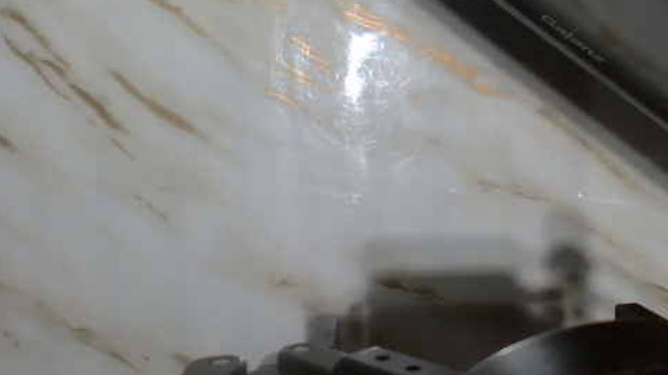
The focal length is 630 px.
Could you estimate how far the spot at (244, 316) is from the camera? Roughly is fine. Say it as you would aloud. four hundred thirty-six millimetres
Find the depth of the spot at (623, 167). Roughly is fine. Say it as you would aloud. four hundred nineteen millimetres
What's the distance to the spot at (468, 193) from the camera position? Roughly is fine. Say it as you would aloud. four hundred twenty-five millimetres
What is the Euclidean distance between the spot at (88, 38) and the spot at (468, 193)? Roughly is fine. Say it as you would aloud. two hundred seventy-five millimetres
